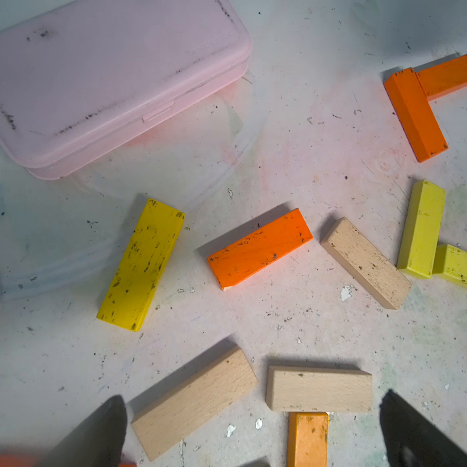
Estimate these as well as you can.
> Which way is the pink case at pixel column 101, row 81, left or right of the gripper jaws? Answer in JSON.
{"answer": "left"}
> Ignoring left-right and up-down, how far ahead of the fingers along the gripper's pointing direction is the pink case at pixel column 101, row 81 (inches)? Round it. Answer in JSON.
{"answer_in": 6}
